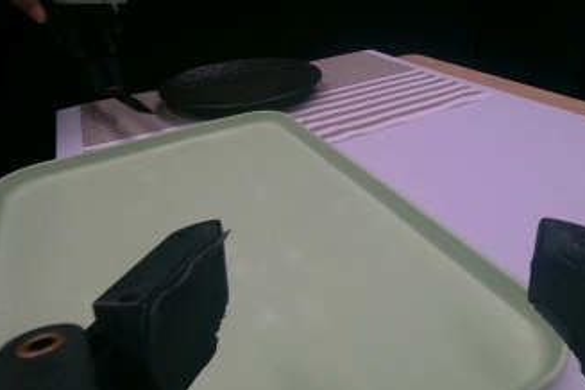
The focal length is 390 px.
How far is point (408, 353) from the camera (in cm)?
18.4
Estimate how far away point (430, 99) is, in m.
0.480
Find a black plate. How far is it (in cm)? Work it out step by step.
Position in the image: (249, 84)
Opposite edges: (159, 93), (321, 77)
Size in pixels = √((321 - 159)² + (93 - 77)²) = 163 px
True size ≈ 20.8 cm
Distance = focal length × true size / size in pixels = 390 × 20.8 / 163 = 49.8 cm
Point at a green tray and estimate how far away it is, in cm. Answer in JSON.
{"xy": [383, 335], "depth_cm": 19.3}
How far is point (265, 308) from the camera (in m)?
0.212
